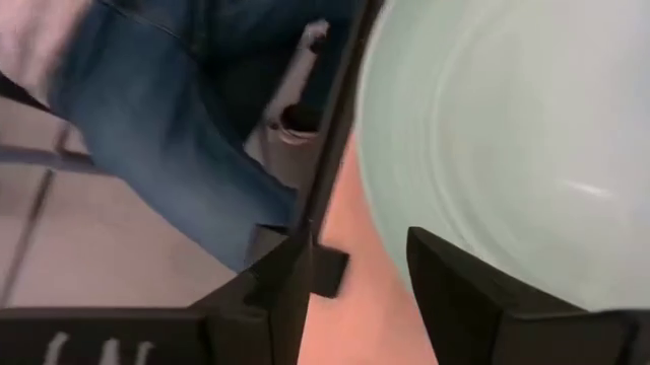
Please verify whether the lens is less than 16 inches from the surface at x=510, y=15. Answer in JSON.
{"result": true}
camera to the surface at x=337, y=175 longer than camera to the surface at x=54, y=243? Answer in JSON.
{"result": false}
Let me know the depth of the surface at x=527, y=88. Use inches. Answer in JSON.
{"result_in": 6.2}
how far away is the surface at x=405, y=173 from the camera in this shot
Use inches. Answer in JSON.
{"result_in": 6.7}
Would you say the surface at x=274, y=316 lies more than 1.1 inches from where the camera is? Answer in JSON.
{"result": true}
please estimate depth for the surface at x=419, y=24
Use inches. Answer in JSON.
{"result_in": 7.1}
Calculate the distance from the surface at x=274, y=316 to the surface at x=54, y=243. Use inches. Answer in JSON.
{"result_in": 63.8}
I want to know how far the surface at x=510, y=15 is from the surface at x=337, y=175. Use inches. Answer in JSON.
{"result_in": 4.8}
